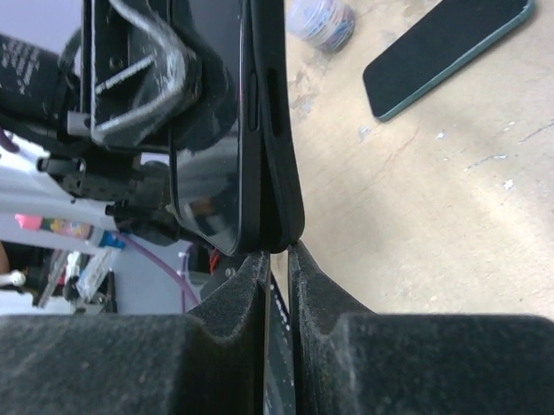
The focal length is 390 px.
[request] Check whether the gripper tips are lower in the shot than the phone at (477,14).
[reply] yes
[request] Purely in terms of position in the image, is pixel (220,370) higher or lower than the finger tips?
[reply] lower
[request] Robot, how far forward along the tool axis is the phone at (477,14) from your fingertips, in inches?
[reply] 8.9
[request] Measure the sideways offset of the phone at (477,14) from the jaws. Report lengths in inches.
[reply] right 6.1
